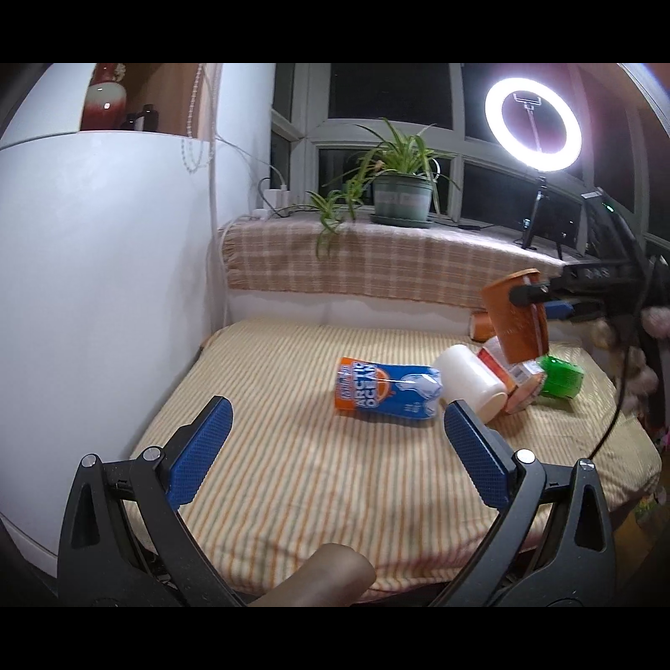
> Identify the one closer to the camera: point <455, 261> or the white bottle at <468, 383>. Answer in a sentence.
Pretty sure it's the white bottle at <468, 383>.
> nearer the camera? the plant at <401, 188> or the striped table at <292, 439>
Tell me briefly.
the striped table
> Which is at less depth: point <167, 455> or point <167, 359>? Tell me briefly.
Should be point <167, 455>.
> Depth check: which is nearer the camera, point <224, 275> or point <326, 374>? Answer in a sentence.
That's point <326, 374>.
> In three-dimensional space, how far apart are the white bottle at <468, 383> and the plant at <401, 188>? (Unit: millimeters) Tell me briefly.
About 408 mm, straight-line.
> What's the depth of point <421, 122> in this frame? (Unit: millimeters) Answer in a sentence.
The depth is 847 mm.
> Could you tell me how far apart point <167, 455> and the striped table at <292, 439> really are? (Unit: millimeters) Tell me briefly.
Somewhere around 225 mm.
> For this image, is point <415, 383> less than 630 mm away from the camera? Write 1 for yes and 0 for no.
1
